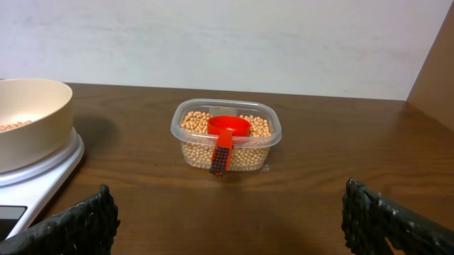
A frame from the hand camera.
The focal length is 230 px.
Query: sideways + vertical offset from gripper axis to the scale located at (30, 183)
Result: It's 23.9 centimetres to the left and 11.0 centimetres down.
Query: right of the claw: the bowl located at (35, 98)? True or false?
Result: false
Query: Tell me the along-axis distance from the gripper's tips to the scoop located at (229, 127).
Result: Approximately 24.6 centimetres.
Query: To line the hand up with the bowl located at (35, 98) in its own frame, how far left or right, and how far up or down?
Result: In the gripper frame, pointing the fingers straight at the bowl located at (35, 98) calls for a shift of 29.1 centimetres to the left and 3.5 centimetres down.
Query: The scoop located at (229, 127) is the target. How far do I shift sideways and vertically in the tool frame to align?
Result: The alignment correction needed for the scoop located at (229, 127) in gripper coordinates is 0.5 centimetres to the right and 7.6 centimetres down.
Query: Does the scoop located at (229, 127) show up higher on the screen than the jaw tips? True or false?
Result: True.
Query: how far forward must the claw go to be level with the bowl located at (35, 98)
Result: 26.0 centimetres along the approach axis.
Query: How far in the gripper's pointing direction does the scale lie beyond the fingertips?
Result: 15.2 centimetres more.
